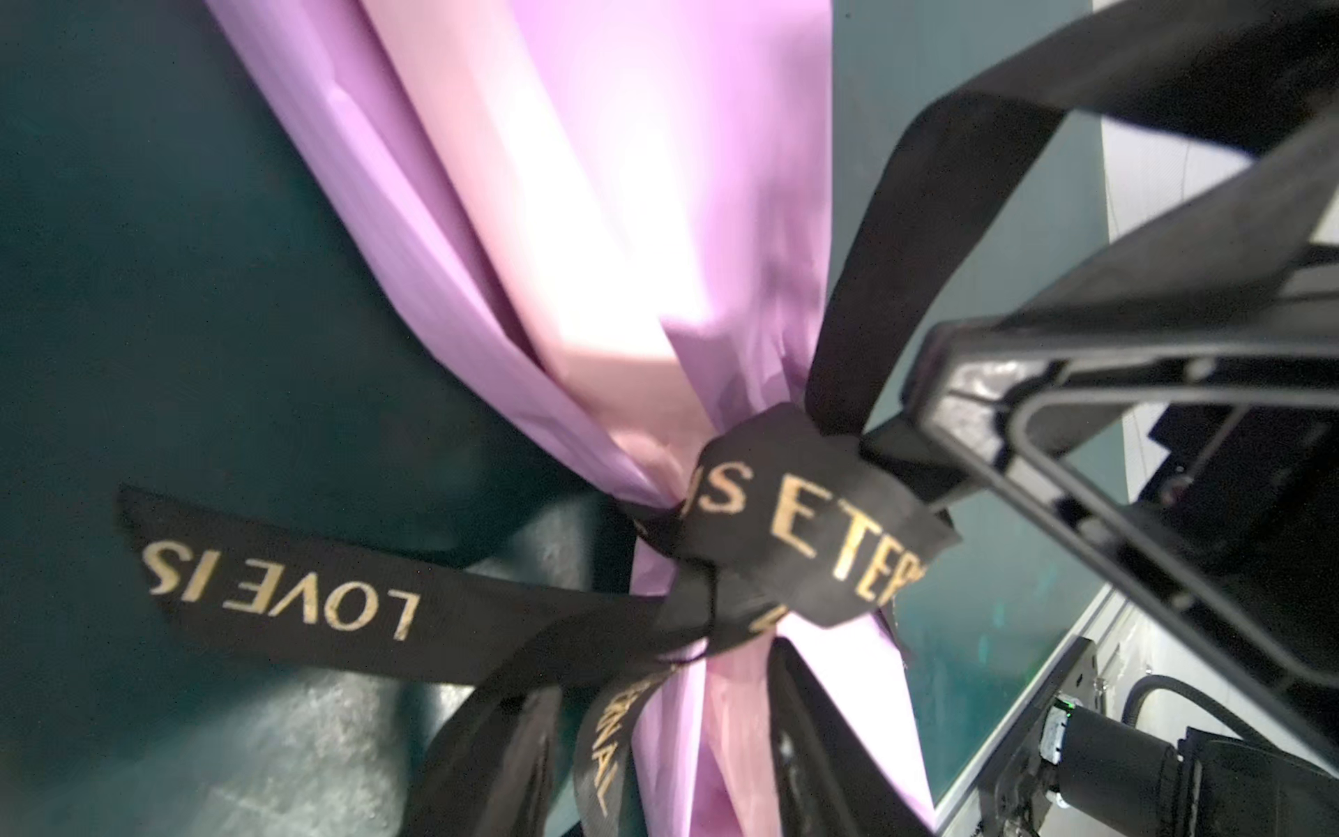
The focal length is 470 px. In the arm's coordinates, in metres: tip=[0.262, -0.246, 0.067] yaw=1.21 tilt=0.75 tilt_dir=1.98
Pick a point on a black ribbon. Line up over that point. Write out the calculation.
Black ribbon: at (797, 508)
Spot straight below the gripper: (655, 679)
Gap right in the picture ≈ 0.007 m
Gap up in the picture ≈ 0.036 m
Picture right, in the arm's axes = (cos(yaw), sin(yaw)) = (cos(1.21), sin(1.21)) = (0.353, 0.936)
Picture up, in the arm's axes = (-sin(yaw), cos(yaw)) = (-0.936, 0.353)
Move = gap right × picture right + gap up × picture up = 0.007 × (0.353, 0.936) + 0.036 × (-0.936, 0.353) = (-0.031, 0.019) m
New position = tip + move = (0.262, -0.246) + (-0.031, 0.019) = (0.231, -0.227) m
Length of the move = √((-0.031)² + 0.019²) = 0.036 m
Lined up before moving (within 0.02 m)? 0.036 ≥ 0.02, so no
